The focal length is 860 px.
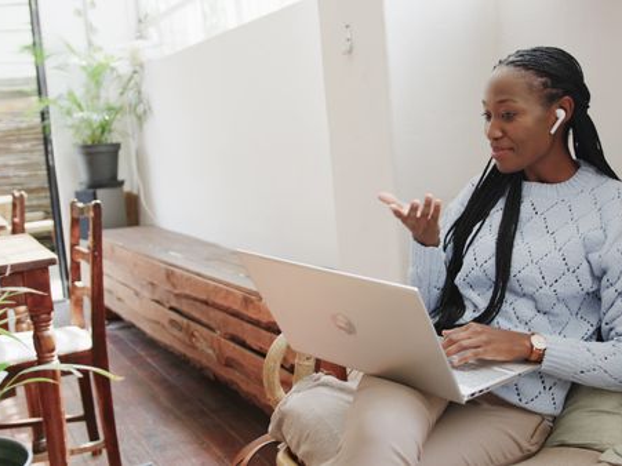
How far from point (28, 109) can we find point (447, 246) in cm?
465

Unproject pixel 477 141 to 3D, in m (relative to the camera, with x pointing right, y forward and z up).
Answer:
(0.52, 2.62, 0.28)

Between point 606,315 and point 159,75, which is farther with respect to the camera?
point 159,75

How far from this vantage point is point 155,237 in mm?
4813

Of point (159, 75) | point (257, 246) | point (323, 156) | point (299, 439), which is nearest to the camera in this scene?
point (299, 439)

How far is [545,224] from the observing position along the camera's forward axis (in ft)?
5.62

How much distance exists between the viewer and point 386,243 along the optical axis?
8.42 feet

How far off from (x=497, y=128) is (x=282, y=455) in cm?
81

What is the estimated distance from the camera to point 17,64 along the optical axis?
231 inches

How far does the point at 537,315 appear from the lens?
1680 millimetres

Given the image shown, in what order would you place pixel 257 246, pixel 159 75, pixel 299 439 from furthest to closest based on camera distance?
pixel 159 75
pixel 257 246
pixel 299 439

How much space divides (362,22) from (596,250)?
1.19 m

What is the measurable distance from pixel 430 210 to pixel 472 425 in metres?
0.42

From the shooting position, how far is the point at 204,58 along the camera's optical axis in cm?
435

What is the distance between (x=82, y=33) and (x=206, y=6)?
67.3 inches

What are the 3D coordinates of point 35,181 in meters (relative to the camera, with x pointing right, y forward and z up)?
(-1.89, 6.00, 0.36)

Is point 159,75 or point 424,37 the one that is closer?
point 424,37

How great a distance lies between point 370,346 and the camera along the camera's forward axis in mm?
1500

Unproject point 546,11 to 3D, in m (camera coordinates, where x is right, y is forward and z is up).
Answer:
(0.66, 2.35, 0.62)

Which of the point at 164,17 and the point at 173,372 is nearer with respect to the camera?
the point at 173,372

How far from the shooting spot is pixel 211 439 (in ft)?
10.1

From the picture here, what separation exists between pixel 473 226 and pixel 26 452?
3.28 feet

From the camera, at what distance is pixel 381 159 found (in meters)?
2.53
